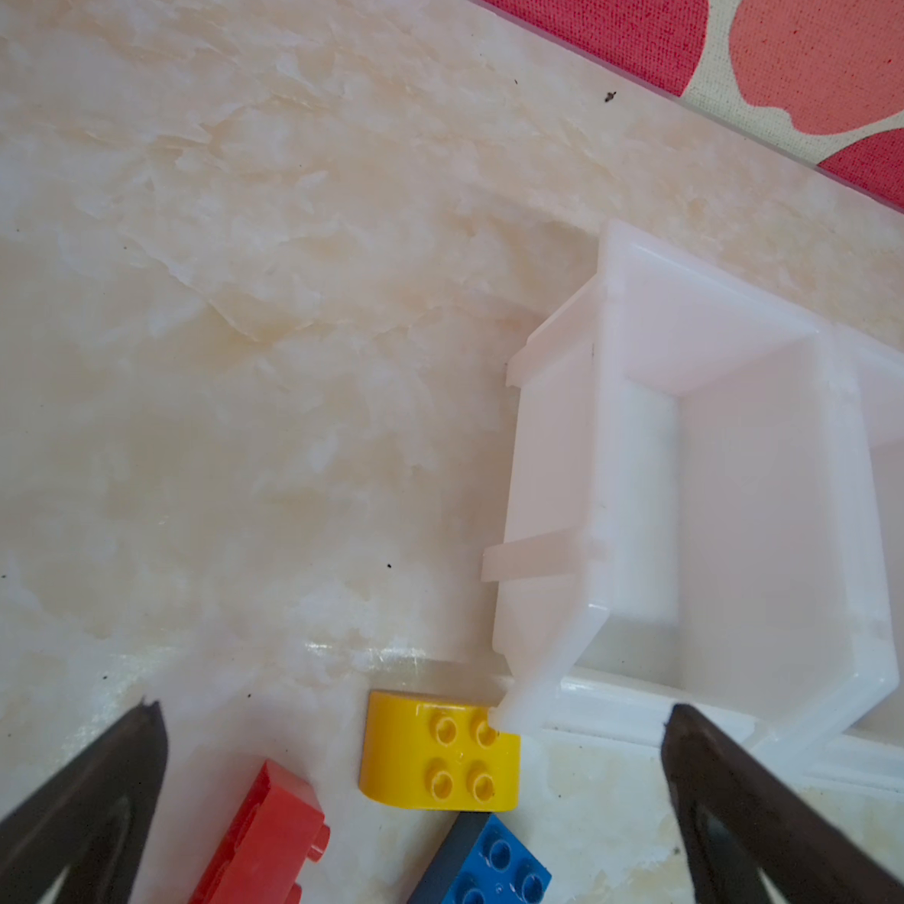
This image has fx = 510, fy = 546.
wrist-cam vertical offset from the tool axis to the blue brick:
Down by 4.7in.
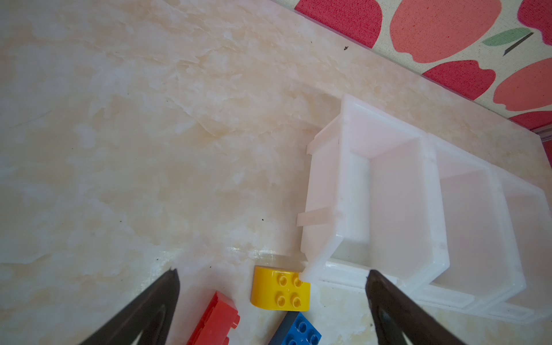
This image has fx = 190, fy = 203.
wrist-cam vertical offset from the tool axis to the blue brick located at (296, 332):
Down by 4.9in.
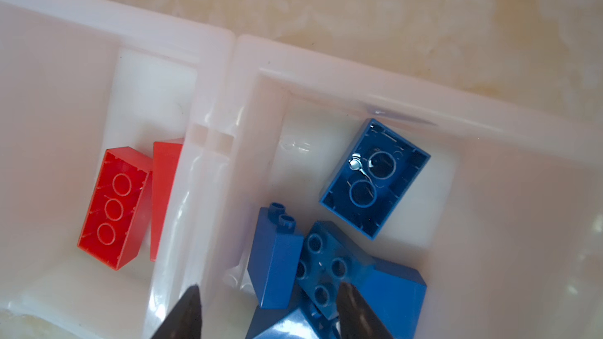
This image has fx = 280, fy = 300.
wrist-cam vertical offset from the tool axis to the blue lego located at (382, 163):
Up by 0.6in.
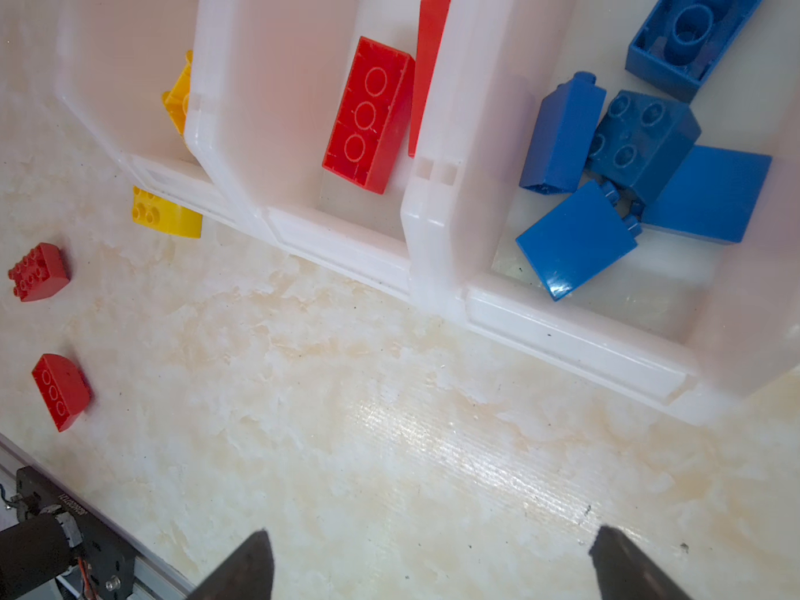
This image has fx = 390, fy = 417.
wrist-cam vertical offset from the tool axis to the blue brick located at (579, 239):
Up by 1.8in.
